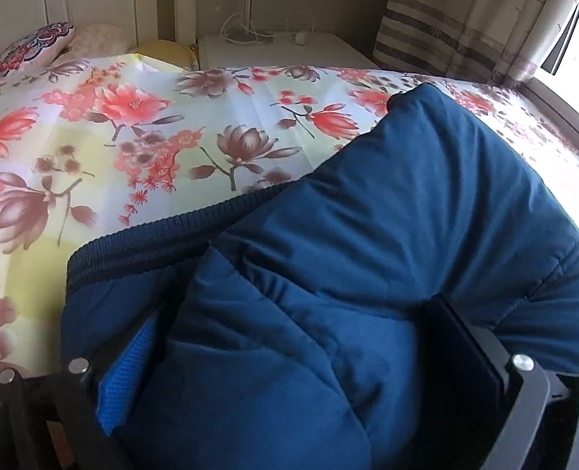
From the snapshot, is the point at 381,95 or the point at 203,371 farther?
the point at 381,95

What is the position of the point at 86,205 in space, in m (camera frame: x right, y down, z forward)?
(-0.147, -0.019, 0.184)

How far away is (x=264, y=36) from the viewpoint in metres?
0.859

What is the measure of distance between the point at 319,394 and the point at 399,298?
48 millimetres

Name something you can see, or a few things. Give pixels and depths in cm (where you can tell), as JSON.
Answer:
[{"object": "flowered bedspread", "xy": [79, 149], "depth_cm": 20.3}, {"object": "white headboard", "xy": [5, 1]}, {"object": "jacket", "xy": [350, 287], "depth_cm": 10.0}, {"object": "bedside table", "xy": [280, 50], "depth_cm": 80.3}]

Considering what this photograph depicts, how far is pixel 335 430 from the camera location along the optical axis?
0.230ft

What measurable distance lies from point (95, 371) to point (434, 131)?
17.1 cm

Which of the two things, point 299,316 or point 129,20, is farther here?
point 129,20

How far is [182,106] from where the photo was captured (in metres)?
0.291

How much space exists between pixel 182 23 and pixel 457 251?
41.90 inches

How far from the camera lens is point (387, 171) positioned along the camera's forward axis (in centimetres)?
12.1

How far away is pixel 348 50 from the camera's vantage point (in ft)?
2.901

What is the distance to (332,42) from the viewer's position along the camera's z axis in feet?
3.022

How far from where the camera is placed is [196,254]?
12.5cm

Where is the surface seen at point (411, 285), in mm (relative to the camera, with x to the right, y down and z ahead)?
(46, 19, 107)

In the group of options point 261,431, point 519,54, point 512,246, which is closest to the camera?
point 261,431

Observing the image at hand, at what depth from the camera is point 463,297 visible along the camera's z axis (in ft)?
0.361

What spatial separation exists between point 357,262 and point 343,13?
4.004 ft
